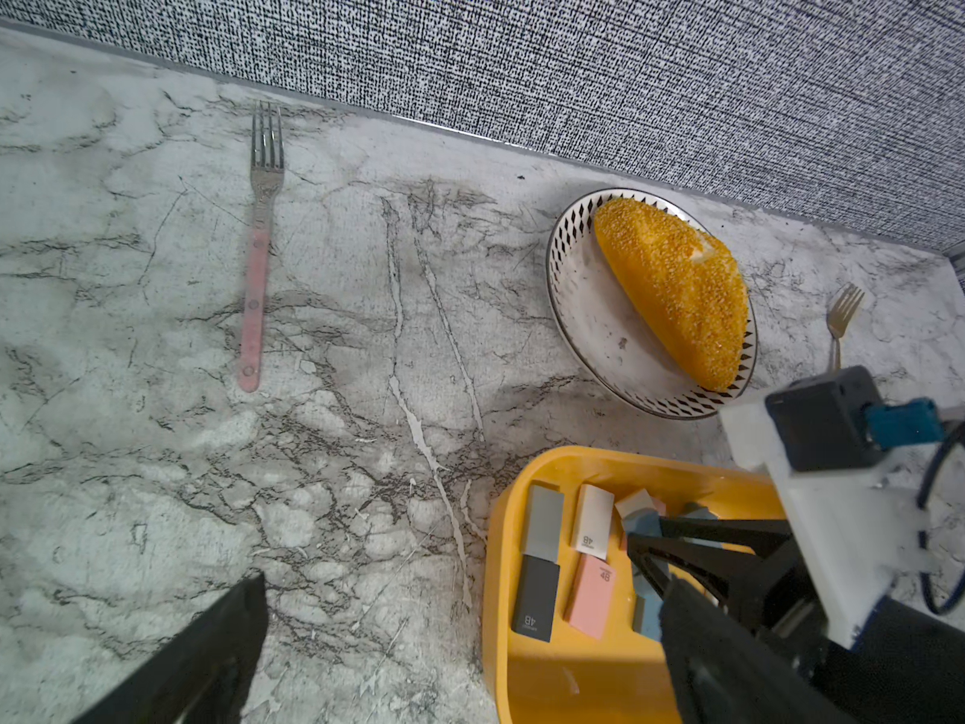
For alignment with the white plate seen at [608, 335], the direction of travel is right.
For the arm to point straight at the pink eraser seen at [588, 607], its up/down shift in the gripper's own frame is 16.3 centimetres down.
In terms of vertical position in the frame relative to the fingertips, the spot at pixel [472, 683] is further down.
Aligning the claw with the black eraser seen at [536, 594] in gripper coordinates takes 5.2 centimetres to the right and 14.9 centimetres down.
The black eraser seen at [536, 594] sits 19.0 centimetres from the gripper's fingertips.
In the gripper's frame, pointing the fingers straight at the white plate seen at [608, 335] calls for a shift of 13.1 centimetres to the right and 4.4 centimetres down.
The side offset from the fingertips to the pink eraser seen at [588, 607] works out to 8.8 centimetres to the right.
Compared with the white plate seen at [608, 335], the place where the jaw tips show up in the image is lower.
